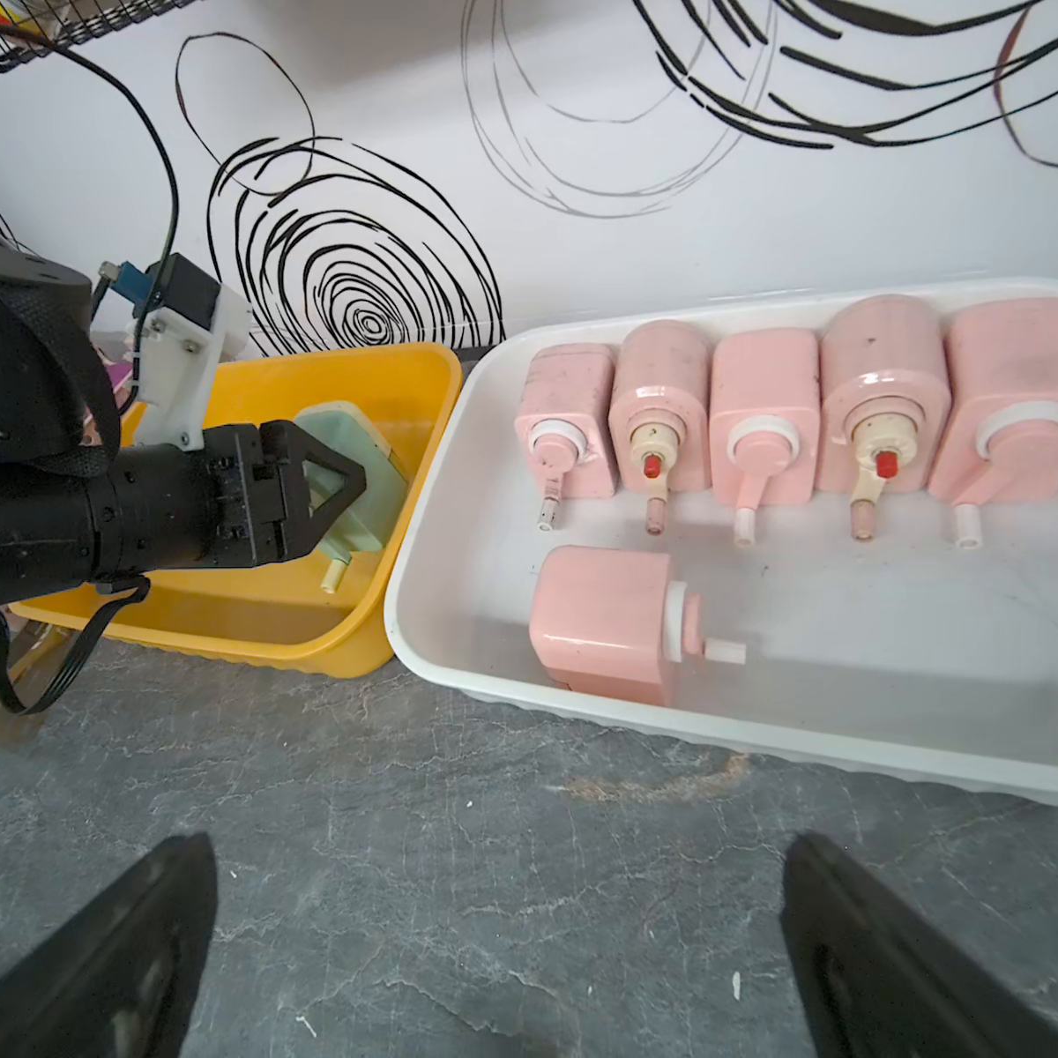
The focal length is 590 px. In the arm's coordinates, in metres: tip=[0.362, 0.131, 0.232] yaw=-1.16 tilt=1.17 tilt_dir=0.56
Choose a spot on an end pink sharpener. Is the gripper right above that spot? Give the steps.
End pink sharpener: at (1033, 398)
Going straight down, the gripper lands at: (672, 978)
Offset right in the picture ≈ 0.200 m
Offset up in the picture ≈ 0.186 m
Picture right, in the arm's axes = (cos(yaw), sin(yaw)) = (cos(-1.16), sin(-1.16)) = (0.399, -0.917)
Picture up, in the arm's axes = (-sin(yaw), cos(yaw)) = (0.917, 0.399)
Move = offset right × picture right + offset up × picture up = 0.200 × (0.399, -0.917) + 0.186 × (0.917, 0.399) = (0.250, -0.109) m
Goal = tip + move = (0.362, 0.131) + (0.250, -0.109) = (0.612, 0.022) m
Distance to move = √(0.250² + (-0.109)²) = 0.273 m
Lined up (within 0.02 m)? 0.273 ≥ 0.02, so no
